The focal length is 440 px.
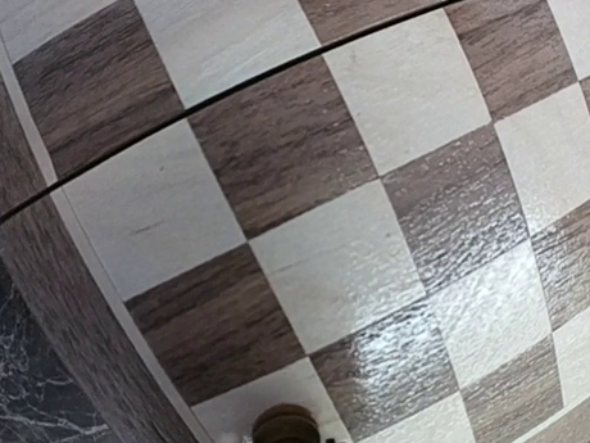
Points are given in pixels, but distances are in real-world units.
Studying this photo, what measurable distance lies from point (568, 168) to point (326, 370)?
7.8 cm

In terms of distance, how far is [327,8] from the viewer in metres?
0.09

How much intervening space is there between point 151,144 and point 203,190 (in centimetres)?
1.4

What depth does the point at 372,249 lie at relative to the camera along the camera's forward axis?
0.309 feet

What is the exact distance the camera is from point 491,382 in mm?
104

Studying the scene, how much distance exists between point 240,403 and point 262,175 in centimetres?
5.3

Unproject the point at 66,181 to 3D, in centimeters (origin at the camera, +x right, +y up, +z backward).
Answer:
(-4.9, 0.9, -8.5)

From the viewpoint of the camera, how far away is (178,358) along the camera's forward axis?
0.307 ft

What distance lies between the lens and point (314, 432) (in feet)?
0.31

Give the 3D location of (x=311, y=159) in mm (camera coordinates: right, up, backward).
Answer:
(3, 13, -90)

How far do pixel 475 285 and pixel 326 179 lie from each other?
4.4 centimetres

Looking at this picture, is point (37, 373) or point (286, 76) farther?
point (37, 373)

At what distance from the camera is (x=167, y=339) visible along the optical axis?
9.2cm

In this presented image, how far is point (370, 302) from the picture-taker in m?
0.10

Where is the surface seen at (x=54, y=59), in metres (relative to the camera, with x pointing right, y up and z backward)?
(-0.051, 0.035, -0.080)

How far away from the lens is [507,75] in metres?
0.09

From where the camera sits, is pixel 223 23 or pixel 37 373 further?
pixel 37 373

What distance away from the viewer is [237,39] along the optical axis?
84 millimetres

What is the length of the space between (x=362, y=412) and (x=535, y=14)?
0.352 ft
